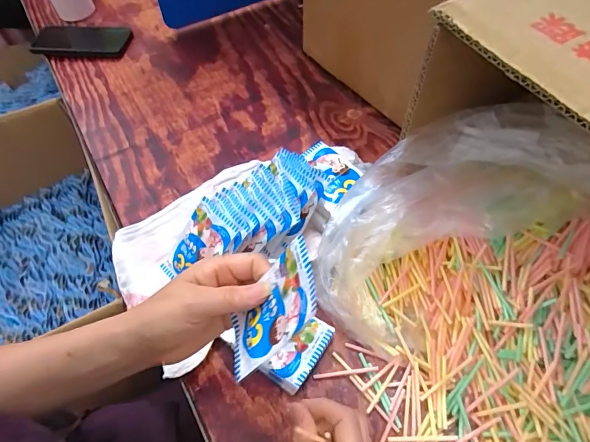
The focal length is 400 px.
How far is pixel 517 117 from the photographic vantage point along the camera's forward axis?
39.5cm

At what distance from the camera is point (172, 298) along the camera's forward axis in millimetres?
300

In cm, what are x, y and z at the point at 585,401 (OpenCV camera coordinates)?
(24.7, 15.4, 33.9)

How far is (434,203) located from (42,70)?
1054 millimetres

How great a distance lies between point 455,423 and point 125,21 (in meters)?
0.82

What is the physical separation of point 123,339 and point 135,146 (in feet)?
1.15

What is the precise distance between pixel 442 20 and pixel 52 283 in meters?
0.73

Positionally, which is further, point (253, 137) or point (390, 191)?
point (253, 137)

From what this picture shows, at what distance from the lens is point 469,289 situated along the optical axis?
0.40 m

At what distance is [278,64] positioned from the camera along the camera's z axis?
0.67m

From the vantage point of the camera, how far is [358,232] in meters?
0.40

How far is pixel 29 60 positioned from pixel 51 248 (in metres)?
0.57

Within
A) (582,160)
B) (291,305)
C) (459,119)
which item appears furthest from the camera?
(459,119)

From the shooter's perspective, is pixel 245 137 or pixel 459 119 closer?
pixel 459 119

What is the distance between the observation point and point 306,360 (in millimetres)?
394

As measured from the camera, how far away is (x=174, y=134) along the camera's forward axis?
586mm

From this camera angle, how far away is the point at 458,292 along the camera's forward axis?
404 millimetres

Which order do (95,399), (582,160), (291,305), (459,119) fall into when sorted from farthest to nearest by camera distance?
(95,399)
(459,119)
(582,160)
(291,305)

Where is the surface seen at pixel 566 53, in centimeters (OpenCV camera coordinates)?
(18.1, -11.2, 26.5)

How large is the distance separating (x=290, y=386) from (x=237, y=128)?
0.37 m

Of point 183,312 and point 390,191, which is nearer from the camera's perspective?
point 183,312

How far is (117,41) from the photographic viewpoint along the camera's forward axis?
0.70m

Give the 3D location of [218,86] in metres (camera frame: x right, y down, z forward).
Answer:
(-0.123, -0.216, 0.639)
